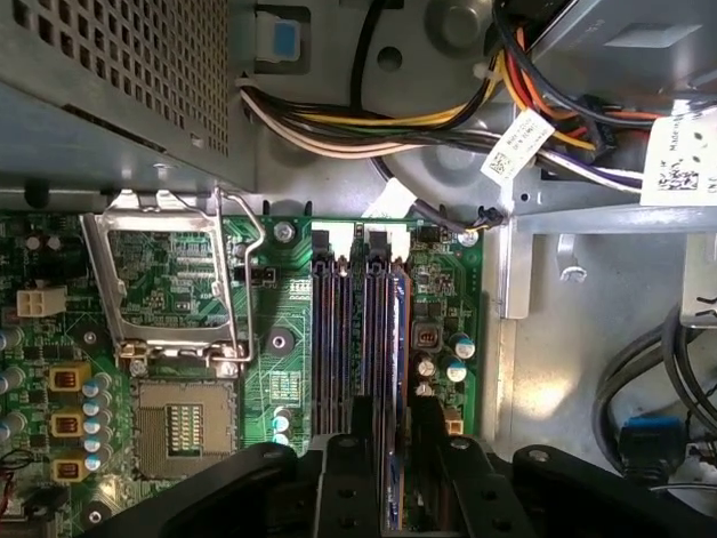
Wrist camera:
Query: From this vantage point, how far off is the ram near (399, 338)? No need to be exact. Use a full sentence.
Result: The photo places the ram near (399, 338) at a depth of 0.16 metres.
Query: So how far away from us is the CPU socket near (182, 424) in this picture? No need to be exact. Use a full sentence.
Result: The scene depth at the CPU socket near (182, 424) is 0.18 metres.
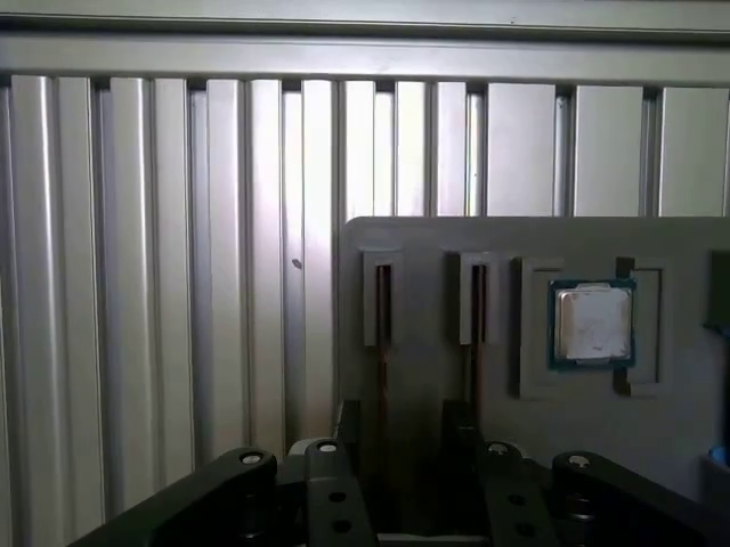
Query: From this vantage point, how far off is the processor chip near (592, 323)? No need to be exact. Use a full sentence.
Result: The photo places the processor chip near (592, 323) at a depth of 0.18 metres.
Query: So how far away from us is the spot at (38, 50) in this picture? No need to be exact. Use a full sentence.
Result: The scene depth at the spot at (38, 50) is 0.18 metres.
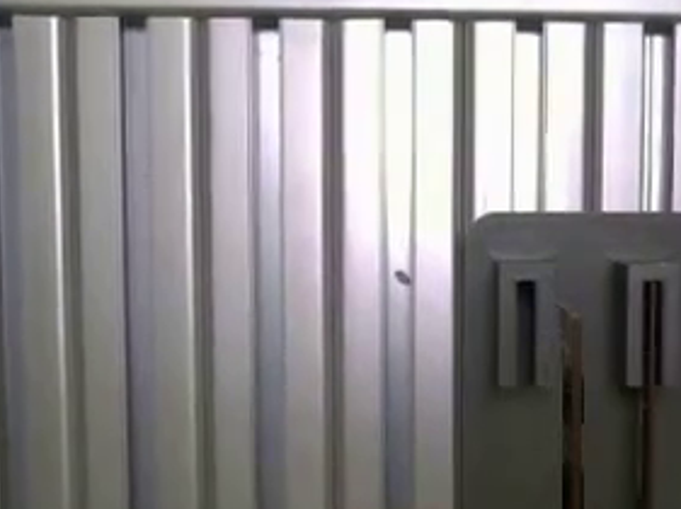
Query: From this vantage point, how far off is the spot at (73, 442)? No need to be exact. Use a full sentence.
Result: The photo places the spot at (73, 442) at a depth of 0.31 metres.
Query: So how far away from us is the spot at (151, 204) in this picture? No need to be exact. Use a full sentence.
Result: The scene depth at the spot at (151, 204) is 0.30 metres.
